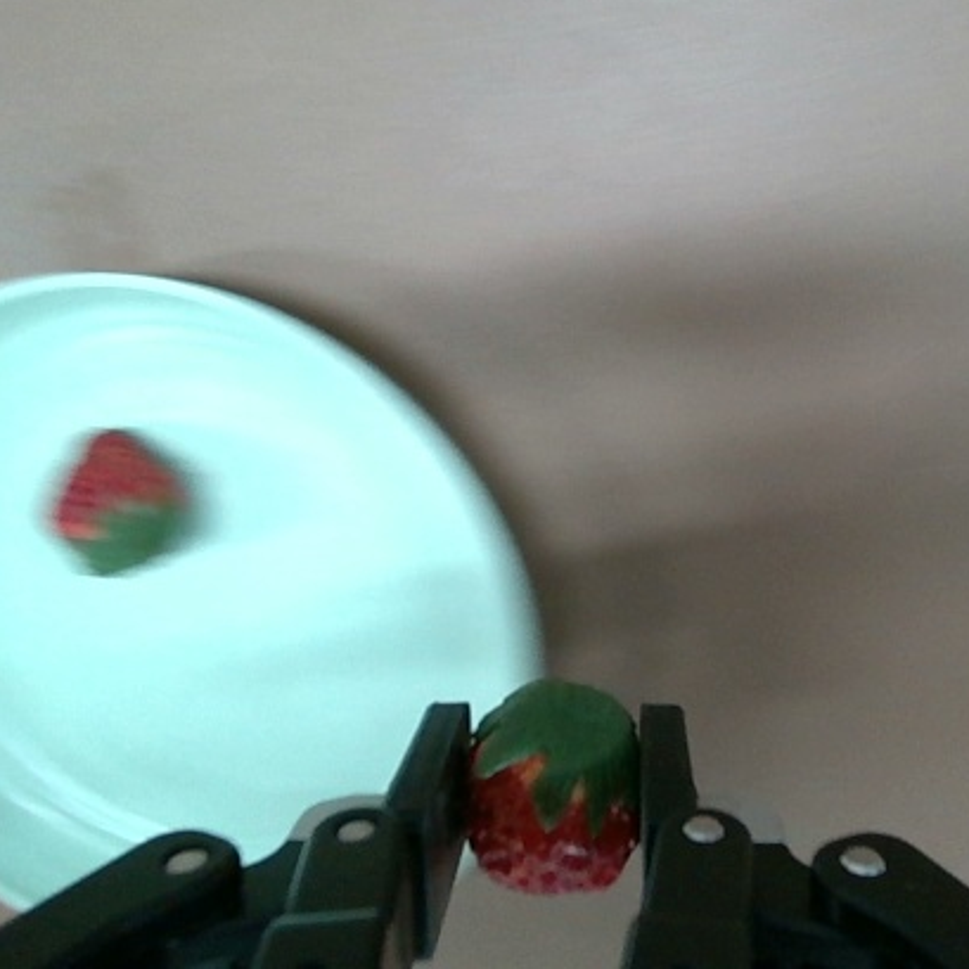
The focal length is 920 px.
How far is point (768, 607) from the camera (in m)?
0.250
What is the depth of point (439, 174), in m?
0.229
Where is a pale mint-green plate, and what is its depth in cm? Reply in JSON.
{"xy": [46, 714], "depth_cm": 27.1}
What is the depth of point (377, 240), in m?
0.235
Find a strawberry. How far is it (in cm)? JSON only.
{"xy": [557, 749], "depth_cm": 13.8}
